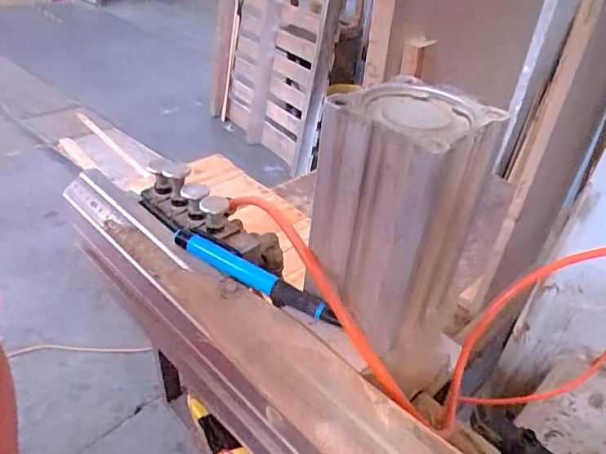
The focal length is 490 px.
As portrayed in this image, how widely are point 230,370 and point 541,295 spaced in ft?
2.140

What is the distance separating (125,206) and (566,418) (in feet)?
2.037

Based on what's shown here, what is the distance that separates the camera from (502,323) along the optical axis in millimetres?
890

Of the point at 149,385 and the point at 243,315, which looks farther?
the point at 149,385

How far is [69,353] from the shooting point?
155.1 cm

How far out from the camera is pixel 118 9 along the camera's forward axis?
2462mm

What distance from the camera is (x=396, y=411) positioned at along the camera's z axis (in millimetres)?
231

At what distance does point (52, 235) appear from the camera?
1.984 m

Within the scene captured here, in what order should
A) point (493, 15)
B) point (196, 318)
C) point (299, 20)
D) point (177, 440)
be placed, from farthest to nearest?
point (299, 20)
point (177, 440)
point (493, 15)
point (196, 318)

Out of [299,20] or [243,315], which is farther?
[299,20]

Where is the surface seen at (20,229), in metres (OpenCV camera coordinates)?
(-1.174, 0.012, 2.025)

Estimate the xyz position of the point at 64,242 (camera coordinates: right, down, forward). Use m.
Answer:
(-0.952, 0.060, 1.945)

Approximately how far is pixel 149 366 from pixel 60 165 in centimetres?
108.2

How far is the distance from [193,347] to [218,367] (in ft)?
0.080

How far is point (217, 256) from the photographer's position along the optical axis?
0.299 metres

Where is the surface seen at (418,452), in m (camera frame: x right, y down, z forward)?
(0.052, 0.101, 0.217)

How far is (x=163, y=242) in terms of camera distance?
0.312 metres

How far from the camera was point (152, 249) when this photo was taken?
31.6 cm

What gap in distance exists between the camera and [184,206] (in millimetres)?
334

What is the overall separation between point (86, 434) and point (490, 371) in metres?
1.196

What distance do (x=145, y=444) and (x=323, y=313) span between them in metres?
1.374

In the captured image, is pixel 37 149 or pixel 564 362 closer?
pixel 564 362

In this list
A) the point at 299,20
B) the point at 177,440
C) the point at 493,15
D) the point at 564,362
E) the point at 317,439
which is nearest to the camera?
the point at 317,439
